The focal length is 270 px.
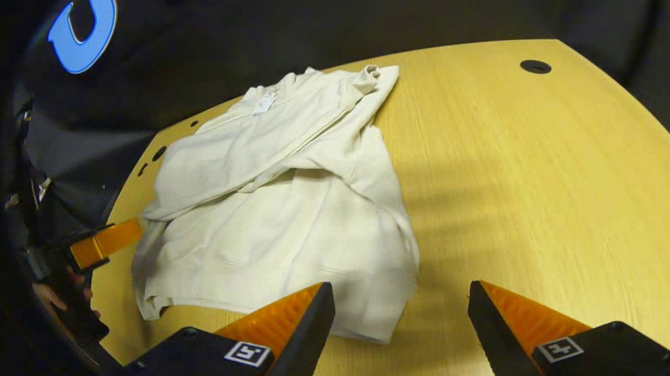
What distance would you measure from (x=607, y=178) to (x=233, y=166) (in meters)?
0.48

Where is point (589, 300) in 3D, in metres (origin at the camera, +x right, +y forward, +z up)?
(0.193, 0.123, -0.112)

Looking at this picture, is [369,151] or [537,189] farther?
[369,151]

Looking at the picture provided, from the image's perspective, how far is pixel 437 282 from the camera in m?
0.20

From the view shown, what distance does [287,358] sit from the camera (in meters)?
0.08

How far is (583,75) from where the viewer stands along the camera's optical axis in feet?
0.87

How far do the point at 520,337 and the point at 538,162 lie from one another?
0.23 metres

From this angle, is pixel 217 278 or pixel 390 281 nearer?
pixel 390 281

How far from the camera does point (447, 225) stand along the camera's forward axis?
0.746ft

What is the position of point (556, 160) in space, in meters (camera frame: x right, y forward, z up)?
(0.232, 0.213, 0.032)

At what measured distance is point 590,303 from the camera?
121mm

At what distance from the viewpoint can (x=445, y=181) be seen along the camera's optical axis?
257 millimetres

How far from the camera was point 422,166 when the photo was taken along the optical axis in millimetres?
280

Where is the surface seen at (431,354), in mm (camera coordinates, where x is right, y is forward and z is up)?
(64, 162, -150)

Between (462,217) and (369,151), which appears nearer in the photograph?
(462,217)

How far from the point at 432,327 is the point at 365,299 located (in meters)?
0.06

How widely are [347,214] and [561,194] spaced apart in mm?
216

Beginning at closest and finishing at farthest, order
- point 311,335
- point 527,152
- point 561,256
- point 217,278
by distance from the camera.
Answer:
point 311,335 → point 561,256 → point 527,152 → point 217,278

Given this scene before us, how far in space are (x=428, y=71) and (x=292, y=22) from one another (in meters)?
0.27

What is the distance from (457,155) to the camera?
0.27 m

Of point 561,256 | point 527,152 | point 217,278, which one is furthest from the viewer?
point 217,278

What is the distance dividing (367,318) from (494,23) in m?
0.58

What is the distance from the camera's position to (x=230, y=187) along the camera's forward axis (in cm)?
35.4
